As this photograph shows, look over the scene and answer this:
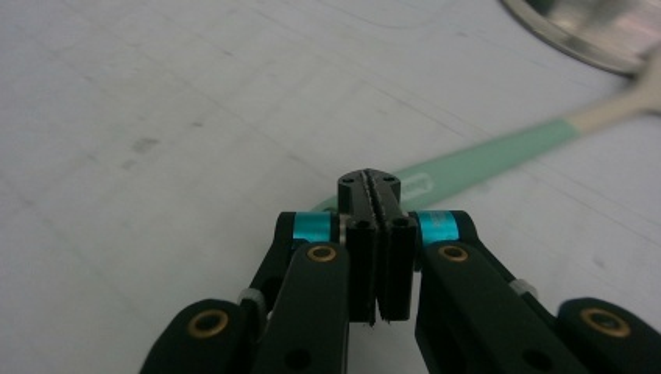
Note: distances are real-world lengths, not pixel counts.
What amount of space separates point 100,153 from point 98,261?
4.2 centimetres

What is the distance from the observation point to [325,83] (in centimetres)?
14.4

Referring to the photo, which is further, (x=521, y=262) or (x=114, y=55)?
(x=114, y=55)

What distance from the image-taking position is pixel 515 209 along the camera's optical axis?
0.118 meters

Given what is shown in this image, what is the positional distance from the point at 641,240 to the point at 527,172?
41mm

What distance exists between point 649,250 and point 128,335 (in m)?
0.166

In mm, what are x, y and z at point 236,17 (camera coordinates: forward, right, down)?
(163, -46, -82)

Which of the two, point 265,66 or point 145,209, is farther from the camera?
point 265,66

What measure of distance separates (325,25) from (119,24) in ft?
0.320

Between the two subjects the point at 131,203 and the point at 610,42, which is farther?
the point at 610,42

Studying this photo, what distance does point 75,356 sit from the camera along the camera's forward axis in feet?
0.306

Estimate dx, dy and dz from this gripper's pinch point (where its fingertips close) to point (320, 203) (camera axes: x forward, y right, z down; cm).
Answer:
(0.5, -1.2, -0.1)

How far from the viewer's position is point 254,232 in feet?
0.366

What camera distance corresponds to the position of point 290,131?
0.131 m

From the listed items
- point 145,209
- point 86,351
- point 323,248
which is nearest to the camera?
point 323,248

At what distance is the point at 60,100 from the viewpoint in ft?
0.447

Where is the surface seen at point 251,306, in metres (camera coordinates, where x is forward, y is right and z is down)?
(0.062, -0.014, 0.022)

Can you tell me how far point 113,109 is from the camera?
0.441 ft

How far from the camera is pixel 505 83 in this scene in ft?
0.480

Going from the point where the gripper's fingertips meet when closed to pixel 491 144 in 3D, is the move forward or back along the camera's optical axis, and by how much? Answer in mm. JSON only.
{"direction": "forward", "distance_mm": 18}

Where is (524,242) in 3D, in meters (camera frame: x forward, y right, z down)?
(0.112, 0.065, 0.019)

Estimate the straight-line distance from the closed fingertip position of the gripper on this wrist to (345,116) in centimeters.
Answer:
4.2

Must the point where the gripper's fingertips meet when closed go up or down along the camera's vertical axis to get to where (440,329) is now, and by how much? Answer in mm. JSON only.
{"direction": "down", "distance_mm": 21}

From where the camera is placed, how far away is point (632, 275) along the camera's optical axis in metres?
0.108

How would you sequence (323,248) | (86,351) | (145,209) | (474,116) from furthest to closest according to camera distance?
(474,116), (145,209), (86,351), (323,248)

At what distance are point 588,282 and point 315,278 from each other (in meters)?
0.097
